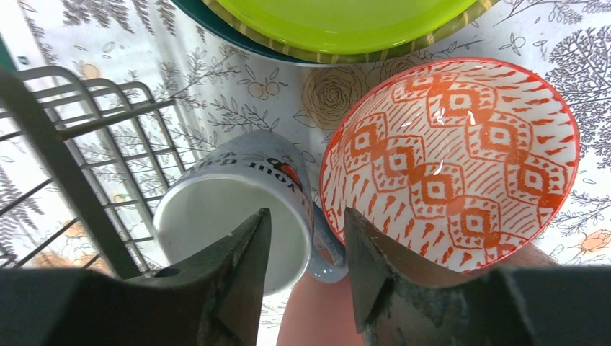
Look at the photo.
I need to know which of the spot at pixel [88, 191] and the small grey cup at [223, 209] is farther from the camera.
the small grey cup at [223, 209]
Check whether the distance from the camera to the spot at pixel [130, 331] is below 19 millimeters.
no
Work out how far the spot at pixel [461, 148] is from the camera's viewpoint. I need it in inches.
7.2 inches
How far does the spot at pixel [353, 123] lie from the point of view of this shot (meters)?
0.152 meters
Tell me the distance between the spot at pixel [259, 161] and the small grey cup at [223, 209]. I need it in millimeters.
47 millimeters
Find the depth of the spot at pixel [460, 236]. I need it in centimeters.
18.2 centimeters
